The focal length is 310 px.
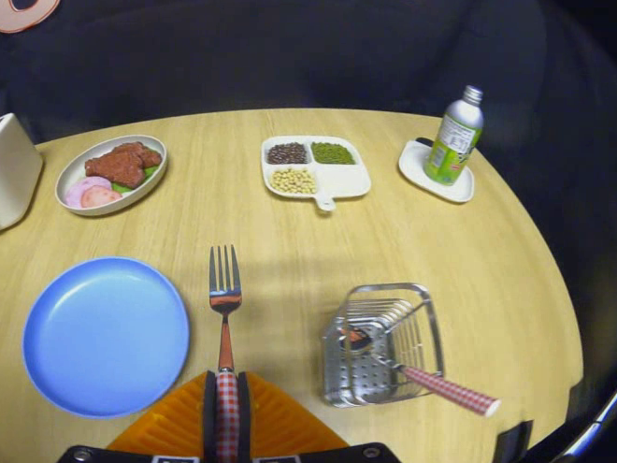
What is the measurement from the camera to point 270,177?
0.434m

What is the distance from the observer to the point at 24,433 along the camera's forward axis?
5.79 inches

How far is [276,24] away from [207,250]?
55.6cm

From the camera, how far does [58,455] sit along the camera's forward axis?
0.147m

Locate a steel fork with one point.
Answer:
[224,304]

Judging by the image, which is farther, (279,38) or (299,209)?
(279,38)

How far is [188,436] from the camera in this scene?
0.073m

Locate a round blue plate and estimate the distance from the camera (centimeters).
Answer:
(106, 336), 25.4 centimeters

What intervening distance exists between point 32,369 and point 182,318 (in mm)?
189

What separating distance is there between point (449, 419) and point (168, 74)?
845mm

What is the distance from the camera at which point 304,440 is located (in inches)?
3.08

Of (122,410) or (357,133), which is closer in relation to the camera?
(122,410)

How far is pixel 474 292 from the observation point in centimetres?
35.0

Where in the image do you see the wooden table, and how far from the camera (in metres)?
(276, 230), 0.388 metres

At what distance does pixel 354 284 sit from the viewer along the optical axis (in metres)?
0.345

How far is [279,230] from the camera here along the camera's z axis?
0.388 meters

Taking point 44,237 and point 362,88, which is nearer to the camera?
point 44,237

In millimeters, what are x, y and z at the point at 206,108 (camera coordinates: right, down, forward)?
(-227, -346, 657)

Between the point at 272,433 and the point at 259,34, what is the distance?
71.2 cm

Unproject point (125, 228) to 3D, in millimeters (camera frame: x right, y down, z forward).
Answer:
(-247, -8, 366)

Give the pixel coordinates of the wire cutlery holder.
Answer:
(383, 342)
